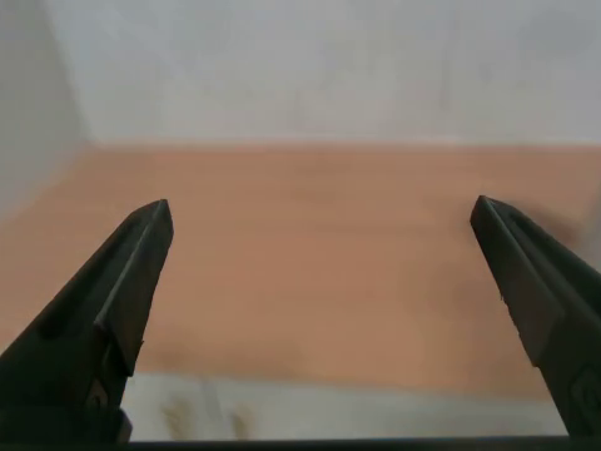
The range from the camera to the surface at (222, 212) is 26 in.
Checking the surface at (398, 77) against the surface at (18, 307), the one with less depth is the surface at (18, 307).
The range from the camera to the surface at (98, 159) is 33 in.
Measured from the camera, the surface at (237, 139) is 36 in away.
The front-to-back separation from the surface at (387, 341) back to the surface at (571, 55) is 13 in.
